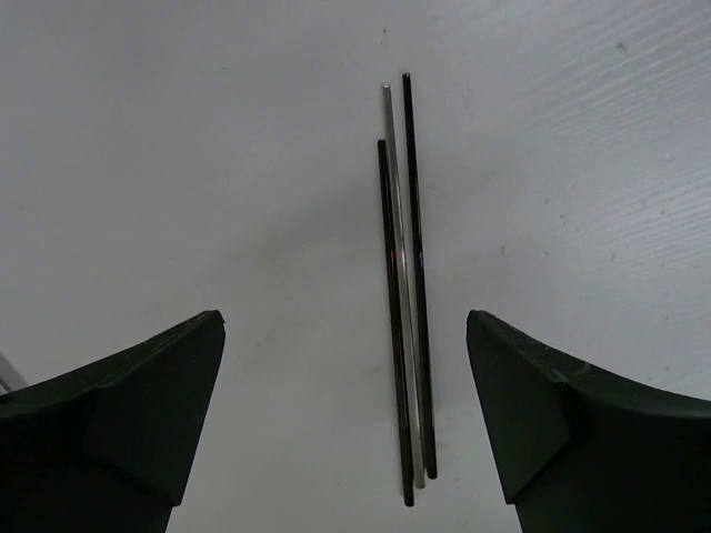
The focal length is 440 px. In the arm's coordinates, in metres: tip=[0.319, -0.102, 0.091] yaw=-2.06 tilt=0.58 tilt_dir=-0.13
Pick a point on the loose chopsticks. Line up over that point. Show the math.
Loose chopsticks: pixel (402, 289)
Where the gripper would land: (381, 252)
Gap right in the picture ≈ 0.012 m
Gap up in the picture ≈ -0.020 m
Picture right, in the arm's axes = (cos(yaw), sin(yaw)) = (cos(-2.06), sin(-2.06)) = (-0.470, -0.883)
Picture up, in the arm's axes = (-sin(yaw), cos(yaw)) = (0.883, -0.470)
Move = gap right × picture right + gap up × picture up = 0.012 × (-0.470, -0.883) + (-0.020) × (0.883, -0.470) = (-0.023, -0.001) m
New position = tip + move = (0.319, -0.102) + (-0.023, -0.001) = (0.296, -0.103) m
Distance to move = √((-0.023)² + (-0.001)²) = 0.023 m
Lined up already (within 0.02 m)? 0.023 ≥ 0.02, so no
